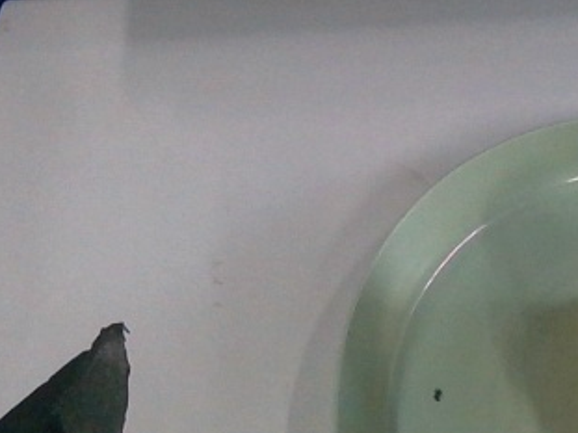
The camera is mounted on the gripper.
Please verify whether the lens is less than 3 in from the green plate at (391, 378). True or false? false
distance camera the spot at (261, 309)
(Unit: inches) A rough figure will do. I'd estimate 9 in.
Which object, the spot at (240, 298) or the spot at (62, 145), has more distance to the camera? The spot at (62, 145) is more distant.
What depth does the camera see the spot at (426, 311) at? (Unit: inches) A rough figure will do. Estimated at 8 in.
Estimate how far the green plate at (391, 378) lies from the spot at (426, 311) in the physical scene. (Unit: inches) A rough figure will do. Just about 1 in.
